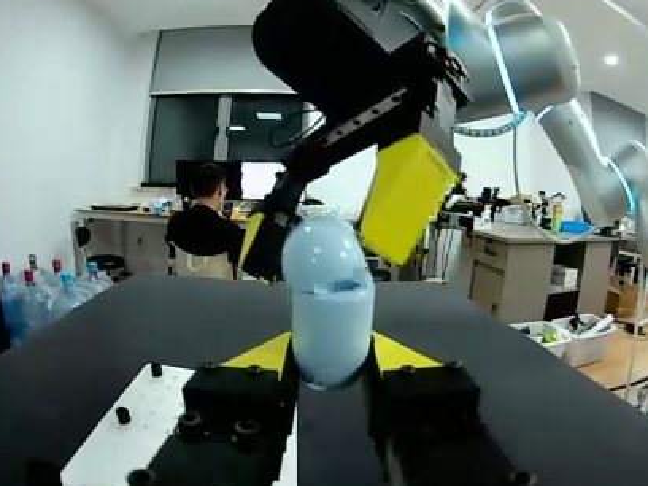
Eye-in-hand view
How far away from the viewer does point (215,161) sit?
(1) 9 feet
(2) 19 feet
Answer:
(1)
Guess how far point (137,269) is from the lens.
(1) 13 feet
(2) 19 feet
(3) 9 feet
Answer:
(3)
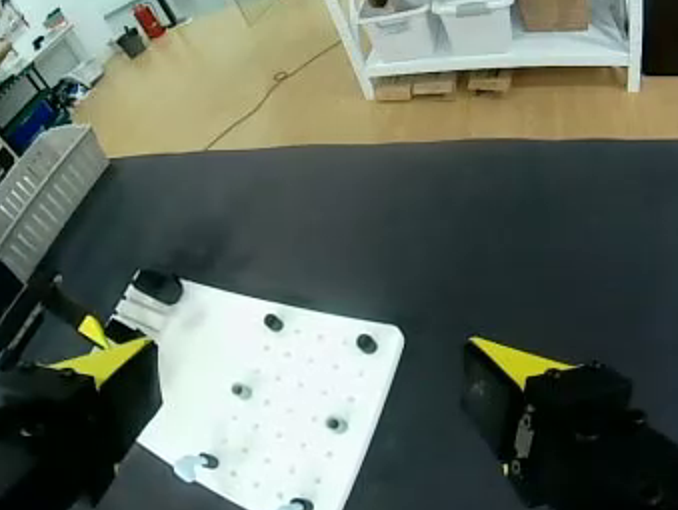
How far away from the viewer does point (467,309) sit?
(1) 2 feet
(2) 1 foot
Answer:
(2)
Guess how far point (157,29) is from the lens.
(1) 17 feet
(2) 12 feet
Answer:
(2)
